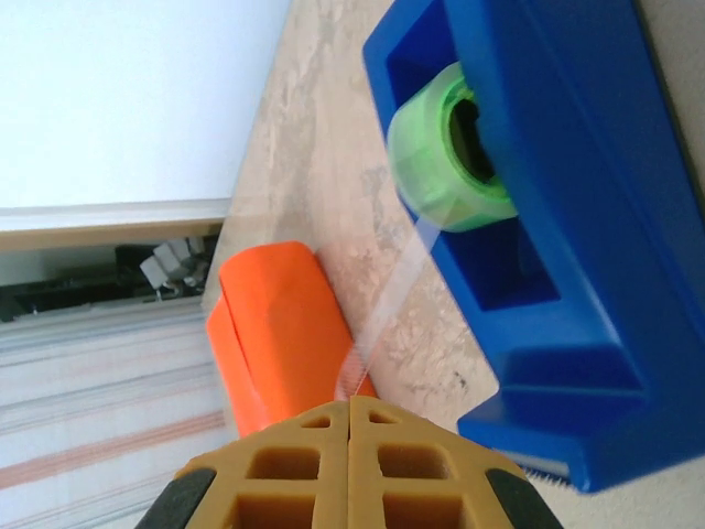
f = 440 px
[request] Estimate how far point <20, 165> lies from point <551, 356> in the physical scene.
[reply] 626 mm
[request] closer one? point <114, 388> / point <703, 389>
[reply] point <703, 389>
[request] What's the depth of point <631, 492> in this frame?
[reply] 154 mm
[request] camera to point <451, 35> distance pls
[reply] 129 mm
